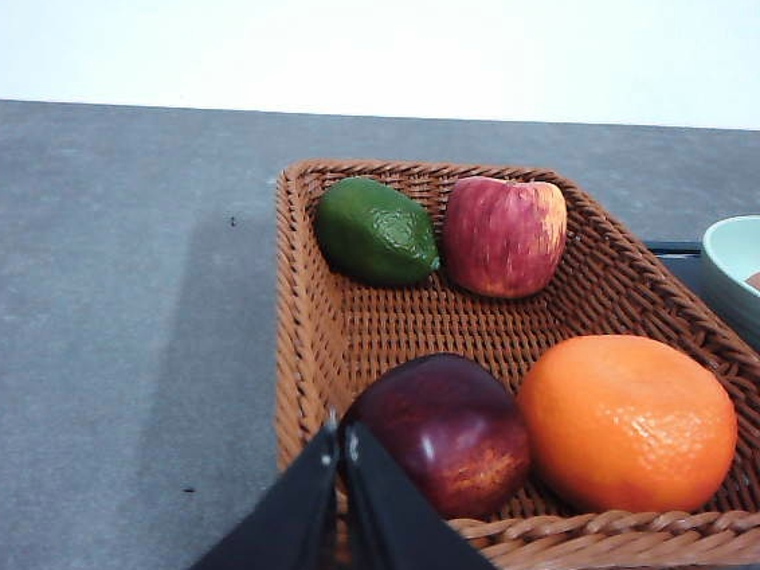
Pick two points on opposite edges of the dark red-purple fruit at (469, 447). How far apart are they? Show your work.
Physical size ≈ 5.9 cm
Edges: (392, 368), (513, 492)
Size in the image = √((513 - 392)² + (492 - 368)²) = 173 px
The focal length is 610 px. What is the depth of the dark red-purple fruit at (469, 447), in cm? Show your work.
Depth = focal length · physical size / size in the image = 610 · 5.9 / 173 = 20.8 cm
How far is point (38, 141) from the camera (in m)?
0.57
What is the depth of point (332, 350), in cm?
28.9
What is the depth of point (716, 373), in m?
0.26
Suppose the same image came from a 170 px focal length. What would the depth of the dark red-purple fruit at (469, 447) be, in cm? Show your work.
Depth = focal length · physical size / size in the image = 170 · 5.9 / 173 = 5.8 cm
